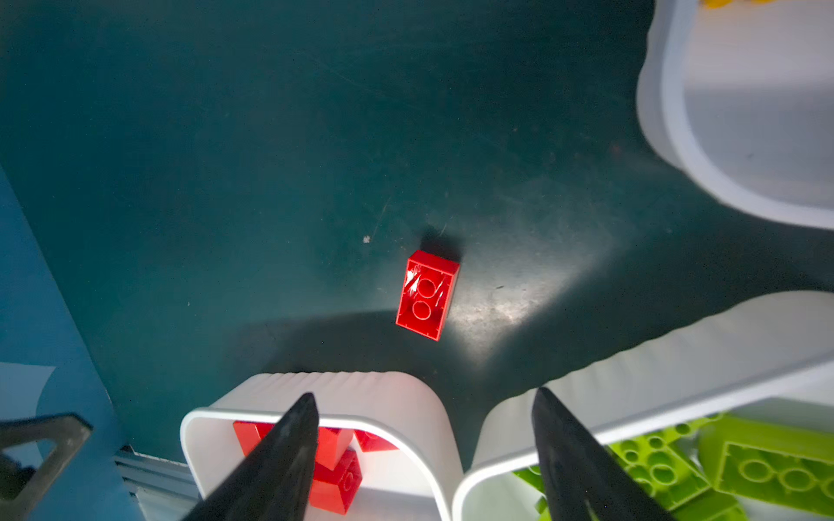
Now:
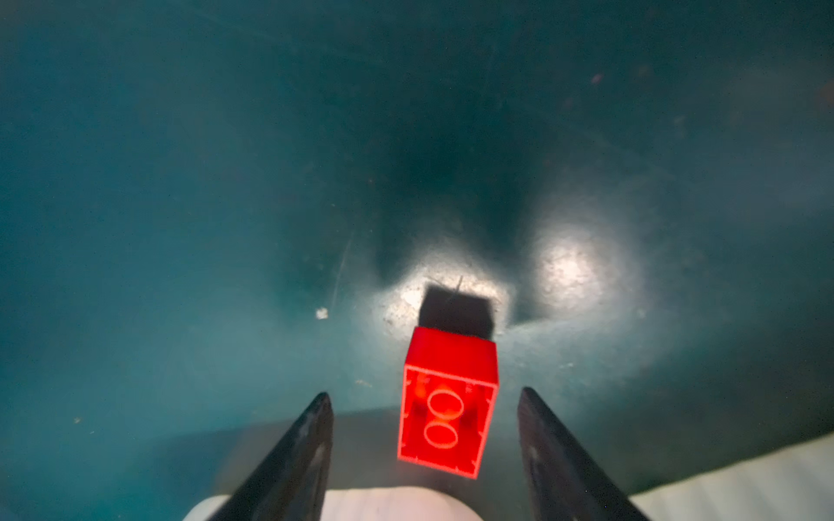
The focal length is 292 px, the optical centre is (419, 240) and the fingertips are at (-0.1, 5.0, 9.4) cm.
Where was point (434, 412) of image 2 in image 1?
[419, 293]
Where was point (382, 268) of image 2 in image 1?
[404, 215]
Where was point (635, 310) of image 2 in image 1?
[534, 252]
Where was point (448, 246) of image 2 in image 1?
[441, 204]
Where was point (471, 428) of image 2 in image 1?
[438, 305]
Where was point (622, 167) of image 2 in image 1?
[527, 173]
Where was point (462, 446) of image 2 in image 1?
[432, 318]
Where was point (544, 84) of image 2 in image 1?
[493, 129]
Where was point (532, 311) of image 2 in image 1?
[480, 247]
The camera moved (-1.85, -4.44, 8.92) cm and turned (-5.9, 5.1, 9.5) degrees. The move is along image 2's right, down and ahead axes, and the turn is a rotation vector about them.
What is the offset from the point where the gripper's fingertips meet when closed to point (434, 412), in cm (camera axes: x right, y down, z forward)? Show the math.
In image 1: (419, 293)
Lens distortion: small
Without the rotation = (419, 293) rotated by (5.9, -5.1, -9.5) degrees = (399, 264)
Parallax in y = 264 - 412 = -148 px
Pixels from centre = 264 - 240 = 24 px
Depth = (focal length * move down - pixels from centre * move ahead) / parallax = (292 * (-4.44) - 24 * 8.92) / (-148) = (-1296.48 - 214.08) / (-148) = -1510.56 / (-148) = 10.2 cm
Right of the camera ≈ 0.5 cm
Down from the camera ≈ 5.6 cm
Offset = (right, down, depth) - fingertips = (0.5, 5.6, 10.2) - (-0.1, 5.0, 9.4) = (0.6, 0.6, 0.8) cm
Between the fingers? yes
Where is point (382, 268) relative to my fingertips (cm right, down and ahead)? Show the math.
In image 1: (404, 215)
Lens distortion: small
Without the rotation = (404, 215) rotated by (5.9, -5.1, -9.5) degrees = (371, 189)
Parallax in y = 189 - 268 = -79 px
Pixels from centre = 189 - 240 = -51 px
Depth = (focal length * move down - pixels from centre * move ahead) / parallax = (292 * (-4.44) - (-51) * 8.92) / (-79) = (-1296.48 - (-454.92)) / (-79) = -841.56 / (-79) = 10.7 cm
Right of the camera = (x - centre x) * depth / focal length = (382 - 419) * 10.7 / 292 = -1.4 cm
Down from the camera = (y - centre y) * depth / focal length = (268 - 240) * 10.7 / 292 = 1.0 cm
Offset = (right, down, depth) - fingertips = (-1.4, 1.0, 10.7) - (-0.1, 5.0, 9.4) = (-1.3, -4.0, 1.3) cm
Between the fingers? no
